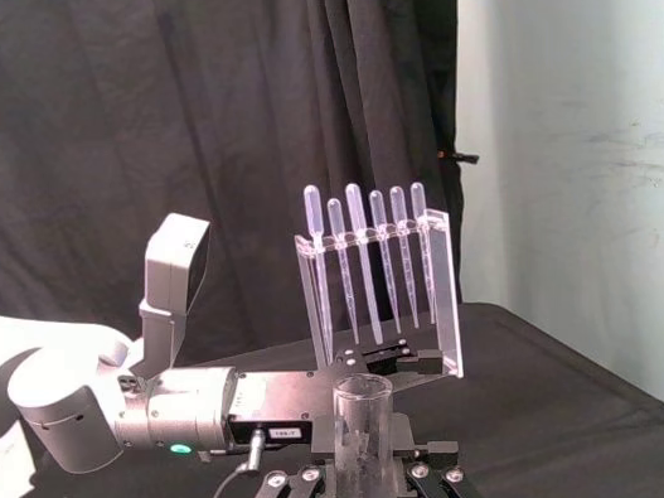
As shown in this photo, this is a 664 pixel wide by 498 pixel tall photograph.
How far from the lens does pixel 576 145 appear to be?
918 millimetres

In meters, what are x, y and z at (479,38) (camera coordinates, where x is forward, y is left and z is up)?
(1.169, -0.348, 0.497)

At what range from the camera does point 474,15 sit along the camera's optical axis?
3.822 feet

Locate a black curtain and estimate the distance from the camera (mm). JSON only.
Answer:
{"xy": [114, 136], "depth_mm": 1131}

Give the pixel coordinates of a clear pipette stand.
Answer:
(446, 296)

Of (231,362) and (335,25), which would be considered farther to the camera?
(335,25)

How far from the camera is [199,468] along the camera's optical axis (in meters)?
0.482

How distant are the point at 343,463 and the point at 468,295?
57.73 inches

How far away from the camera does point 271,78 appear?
109.2cm

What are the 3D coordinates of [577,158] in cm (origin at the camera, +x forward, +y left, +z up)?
(92.1, -45.7, 16.9)

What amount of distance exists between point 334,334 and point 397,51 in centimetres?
48.2

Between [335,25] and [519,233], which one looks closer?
[335,25]

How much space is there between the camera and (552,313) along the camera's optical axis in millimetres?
1110

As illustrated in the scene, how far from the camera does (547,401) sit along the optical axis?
0.500m

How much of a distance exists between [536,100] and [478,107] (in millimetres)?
242

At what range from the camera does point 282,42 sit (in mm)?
1057

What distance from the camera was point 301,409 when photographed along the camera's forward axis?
0.326 m

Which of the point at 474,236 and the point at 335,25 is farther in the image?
the point at 474,236

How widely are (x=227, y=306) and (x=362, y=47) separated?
0.705m

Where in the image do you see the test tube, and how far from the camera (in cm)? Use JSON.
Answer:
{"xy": [366, 431], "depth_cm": 14.5}
